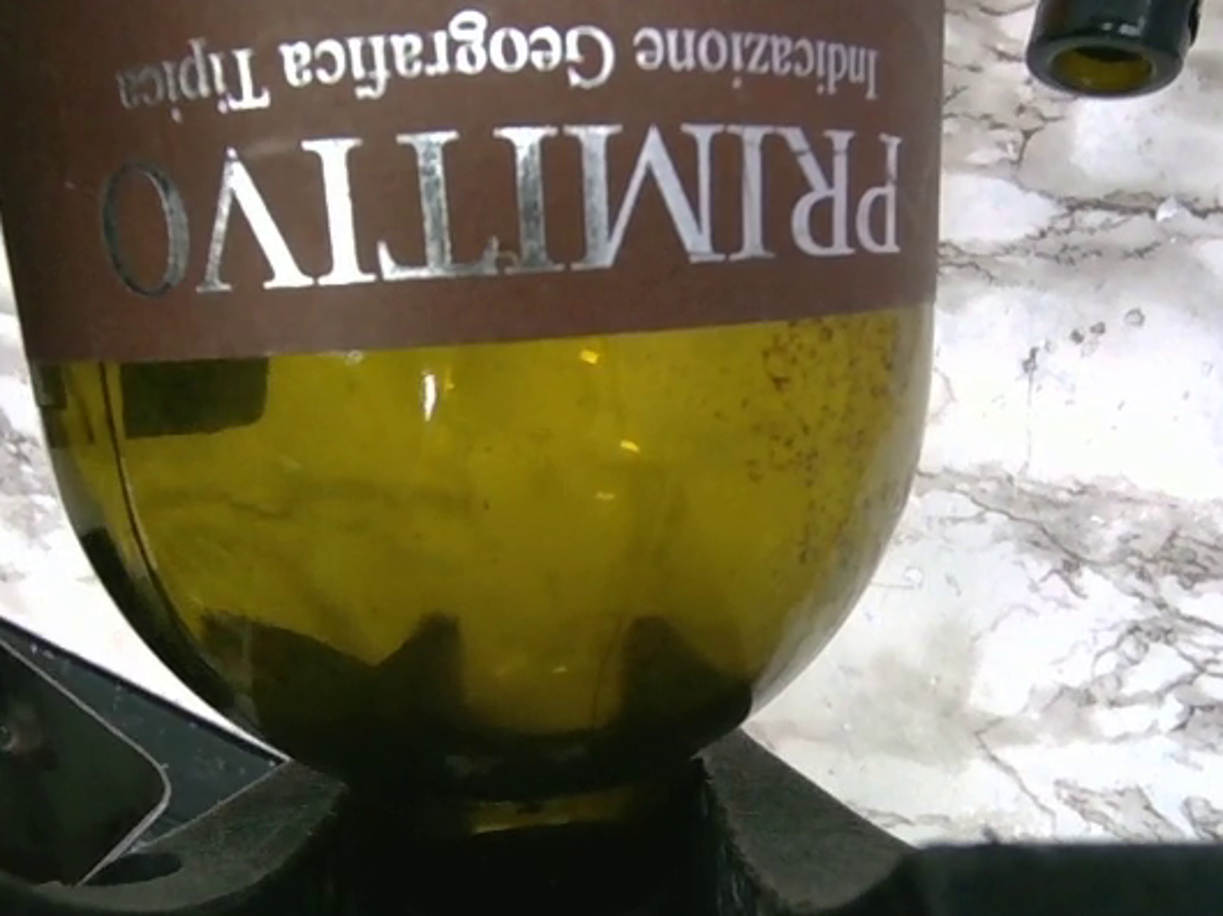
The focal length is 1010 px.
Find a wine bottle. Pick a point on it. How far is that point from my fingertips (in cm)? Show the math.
Where the fingertips would meet: pixel (555, 675), depth: about 14.9 cm
Wine bottle: pixel (472, 257), depth: about 6.7 cm
Ahead = object depth - fingertip depth = 6.7 - 14.9 = -8.2 cm
Right of the fingertips: about -0.3 cm
Down from the fingertips: about -3.8 cm
Distance = sqrt(ahead^2 + right^2 + down^2) = sqrt((-8.2)^2 + (-0.3)^2 + (-3.8)^2) = 9.0 cm
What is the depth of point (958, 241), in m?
0.349
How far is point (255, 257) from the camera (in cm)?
6.8
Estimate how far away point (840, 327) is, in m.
0.080
